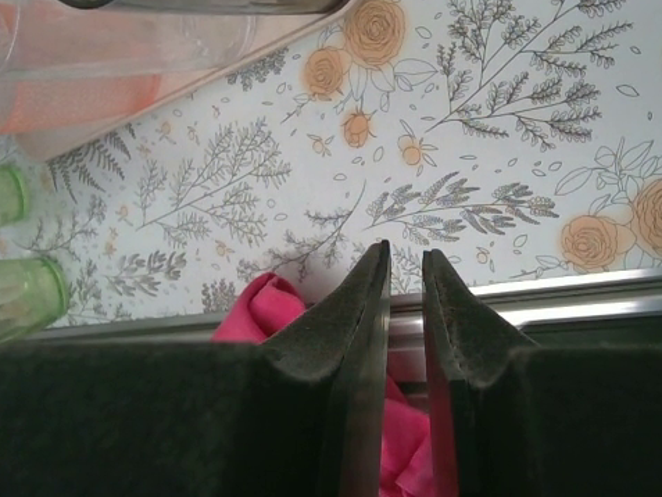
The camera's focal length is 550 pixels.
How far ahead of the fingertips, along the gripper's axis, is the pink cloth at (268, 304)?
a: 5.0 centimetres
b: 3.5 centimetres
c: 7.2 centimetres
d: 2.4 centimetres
c: 7.2 centimetres
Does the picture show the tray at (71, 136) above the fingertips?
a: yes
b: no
a: yes
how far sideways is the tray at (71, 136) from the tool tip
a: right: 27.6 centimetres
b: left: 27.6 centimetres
b: left: 27.6 centimetres
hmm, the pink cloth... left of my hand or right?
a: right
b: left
b: left
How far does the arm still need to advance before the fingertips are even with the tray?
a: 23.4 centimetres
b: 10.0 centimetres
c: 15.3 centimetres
a: 23.4 centimetres
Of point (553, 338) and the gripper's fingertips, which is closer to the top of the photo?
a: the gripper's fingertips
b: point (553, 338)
a: the gripper's fingertips
